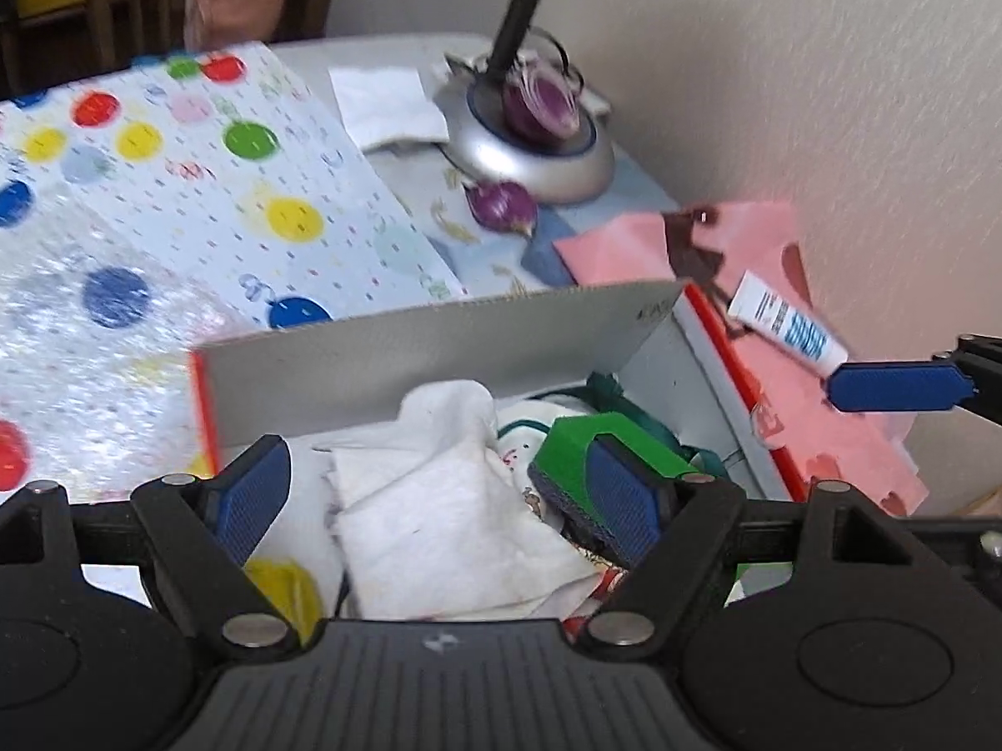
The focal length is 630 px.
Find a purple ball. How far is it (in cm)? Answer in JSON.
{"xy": [504, 207], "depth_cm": 46.2}
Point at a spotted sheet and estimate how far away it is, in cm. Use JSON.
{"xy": [111, 209], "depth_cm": 39.4}
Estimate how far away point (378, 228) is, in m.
0.444
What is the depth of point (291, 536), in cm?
29.3
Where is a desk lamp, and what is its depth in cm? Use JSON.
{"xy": [529, 151], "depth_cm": 49.9}
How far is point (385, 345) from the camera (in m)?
0.290
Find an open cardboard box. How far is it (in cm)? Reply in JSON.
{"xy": [446, 355], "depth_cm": 31.5}
